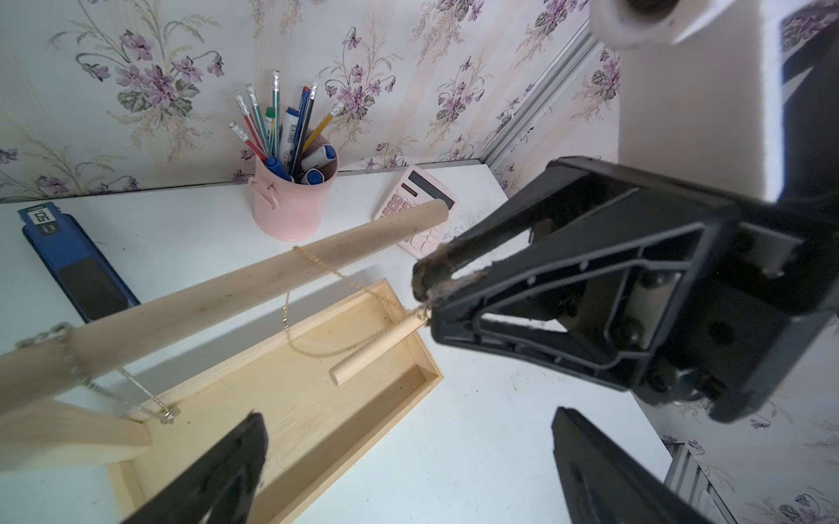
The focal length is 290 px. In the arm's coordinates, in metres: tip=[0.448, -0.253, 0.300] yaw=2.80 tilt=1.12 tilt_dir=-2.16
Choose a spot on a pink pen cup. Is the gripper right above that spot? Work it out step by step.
Pink pen cup: pixel (289, 204)
Going straight down, the gripper lands at: (291, 454)
Gap right in the image ≈ -0.065 m
Gap up in the image ≈ 0.233 m
Image right, in the arm's axes = (cos(yaw), sin(yaw)) = (cos(2.80), sin(2.80)) = (-0.942, 0.335)
Image up, in the arm's axes = (-sin(yaw), cos(yaw)) = (-0.335, -0.942)
Move = gap right * image right + gap up * image up = -0.065 * (-0.942, 0.335) + 0.233 * (-0.335, -0.942) = (-0.017, -0.241) m
Goal = tip + move = (0.448, -0.253) + (-0.017, -0.241) = (0.431, -0.494) m
Distance to move = sqrt((-0.017)^2 + (-0.241)^2) = 0.242 m
Lined up (within 0.02 m)? 0.242 >= 0.02, so no
